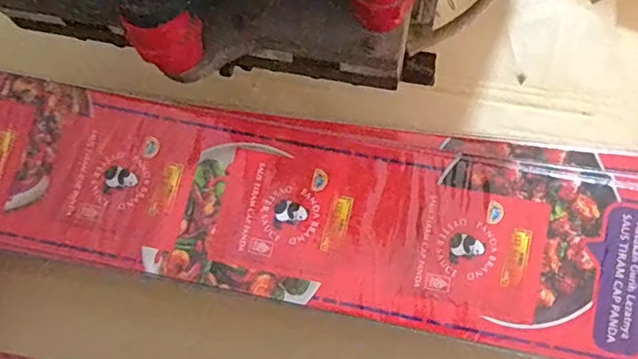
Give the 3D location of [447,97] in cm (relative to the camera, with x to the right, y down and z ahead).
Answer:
(11.1, -6.8, 45.1)

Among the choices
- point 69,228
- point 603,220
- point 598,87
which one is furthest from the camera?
point 598,87

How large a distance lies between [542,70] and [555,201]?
0.20m

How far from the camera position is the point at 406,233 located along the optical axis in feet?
1.03

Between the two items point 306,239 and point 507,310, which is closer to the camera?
point 507,310

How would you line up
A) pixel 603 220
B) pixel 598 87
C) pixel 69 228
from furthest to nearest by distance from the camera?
1. pixel 598 87
2. pixel 69 228
3. pixel 603 220

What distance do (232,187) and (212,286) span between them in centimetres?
6.1

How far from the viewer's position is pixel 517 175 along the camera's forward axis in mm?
307

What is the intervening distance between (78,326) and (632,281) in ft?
1.43

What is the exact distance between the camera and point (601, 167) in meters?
0.31

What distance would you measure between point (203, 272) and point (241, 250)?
1.02 inches

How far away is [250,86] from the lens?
47.7 cm

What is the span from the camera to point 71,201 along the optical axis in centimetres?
34.6

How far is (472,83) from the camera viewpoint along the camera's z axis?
1.488 ft

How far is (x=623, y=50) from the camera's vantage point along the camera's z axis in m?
0.44

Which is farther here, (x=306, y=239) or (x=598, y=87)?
(x=598, y=87)

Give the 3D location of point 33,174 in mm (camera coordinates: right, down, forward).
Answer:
(-172, -2, 352)

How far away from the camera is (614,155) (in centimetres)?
31.0

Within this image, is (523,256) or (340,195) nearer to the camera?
(523,256)

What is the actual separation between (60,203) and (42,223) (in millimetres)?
15

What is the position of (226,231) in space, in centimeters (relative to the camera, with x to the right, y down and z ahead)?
(-5.4, 3.2, 33.1)

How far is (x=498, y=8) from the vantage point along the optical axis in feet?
1.54

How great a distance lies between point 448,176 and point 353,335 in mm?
160
